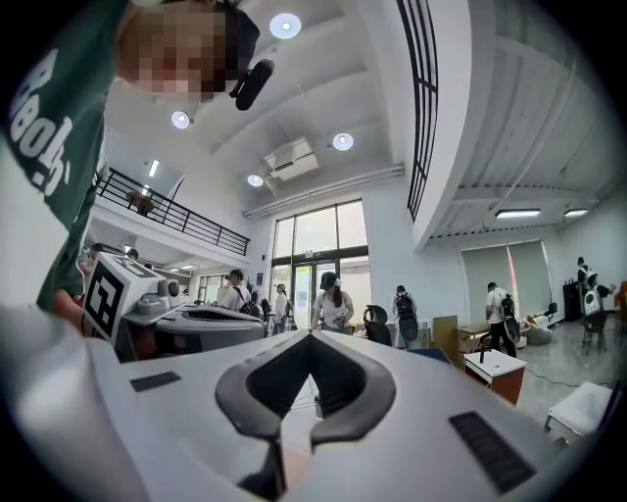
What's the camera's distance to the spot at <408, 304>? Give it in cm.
223.2
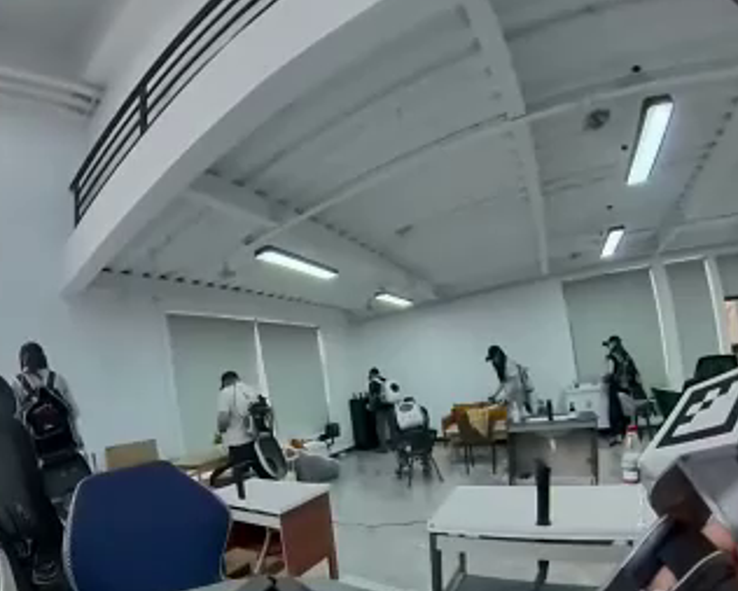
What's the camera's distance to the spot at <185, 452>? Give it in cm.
327.5
